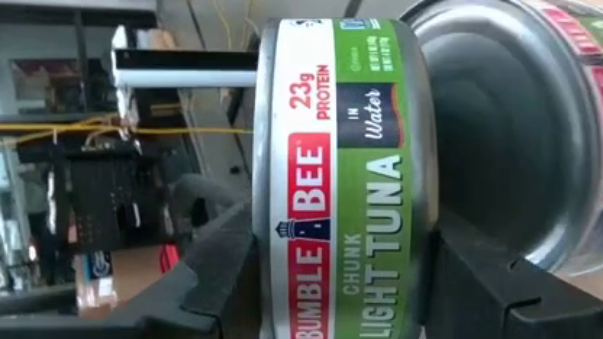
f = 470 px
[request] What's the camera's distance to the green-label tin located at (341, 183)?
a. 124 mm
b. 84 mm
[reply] b.
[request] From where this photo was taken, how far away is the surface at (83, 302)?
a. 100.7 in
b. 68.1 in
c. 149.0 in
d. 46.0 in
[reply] b.
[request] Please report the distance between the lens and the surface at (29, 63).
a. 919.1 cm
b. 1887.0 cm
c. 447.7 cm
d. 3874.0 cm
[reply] c.
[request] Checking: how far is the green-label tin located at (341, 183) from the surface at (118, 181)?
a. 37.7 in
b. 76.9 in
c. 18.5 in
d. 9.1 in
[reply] b.
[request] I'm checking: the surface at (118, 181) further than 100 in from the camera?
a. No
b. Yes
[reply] a.
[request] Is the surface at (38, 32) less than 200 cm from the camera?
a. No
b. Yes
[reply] a.
